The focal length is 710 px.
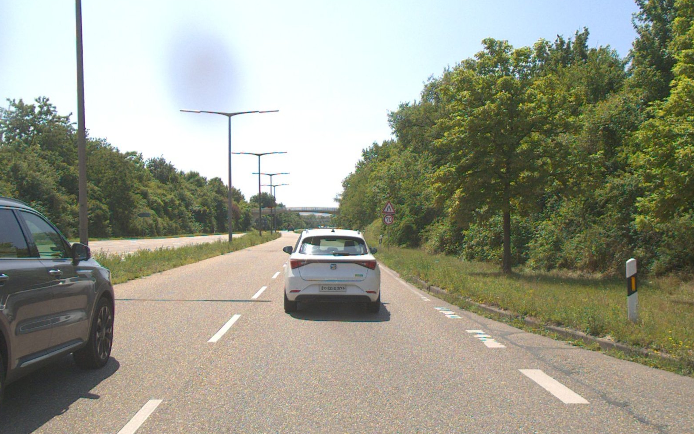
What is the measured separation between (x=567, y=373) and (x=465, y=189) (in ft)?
46.0

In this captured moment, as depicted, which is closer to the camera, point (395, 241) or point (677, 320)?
point (677, 320)

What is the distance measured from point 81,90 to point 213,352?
40.0 ft

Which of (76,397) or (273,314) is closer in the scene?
(76,397)

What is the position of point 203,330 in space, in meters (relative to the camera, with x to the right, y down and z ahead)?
(-2.13, 1.60, 10.55)

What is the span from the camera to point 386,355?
8703 millimetres

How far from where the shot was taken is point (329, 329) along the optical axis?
10.7 m

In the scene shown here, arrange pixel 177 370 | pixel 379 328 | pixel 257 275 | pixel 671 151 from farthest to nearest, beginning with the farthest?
1. pixel 257 275
2. pixel 671 151
3. pixel 379 328
4. pixel 177 370

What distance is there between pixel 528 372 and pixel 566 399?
129 centimetres

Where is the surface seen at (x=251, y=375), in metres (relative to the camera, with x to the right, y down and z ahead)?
(-0.99, 1.55, 7.32)

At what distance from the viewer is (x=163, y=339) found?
9713 millimetres

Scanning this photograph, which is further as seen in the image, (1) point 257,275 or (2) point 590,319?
(1) point 257,275

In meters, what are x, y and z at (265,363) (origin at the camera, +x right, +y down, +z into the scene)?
(-0.94, 1.60, 8.15)

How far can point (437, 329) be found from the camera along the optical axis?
11088 mm

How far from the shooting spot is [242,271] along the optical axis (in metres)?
24.5

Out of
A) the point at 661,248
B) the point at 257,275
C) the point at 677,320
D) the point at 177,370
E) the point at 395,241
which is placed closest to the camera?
the point at 177,370

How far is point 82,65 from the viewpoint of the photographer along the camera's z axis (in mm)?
18709

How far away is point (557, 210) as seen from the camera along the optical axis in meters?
27.7

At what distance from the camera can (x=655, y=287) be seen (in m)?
18.5

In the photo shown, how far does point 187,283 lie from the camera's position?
19.1 meters

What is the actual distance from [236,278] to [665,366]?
15.0 m

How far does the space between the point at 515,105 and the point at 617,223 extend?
5.37 m

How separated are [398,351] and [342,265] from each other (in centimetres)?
284
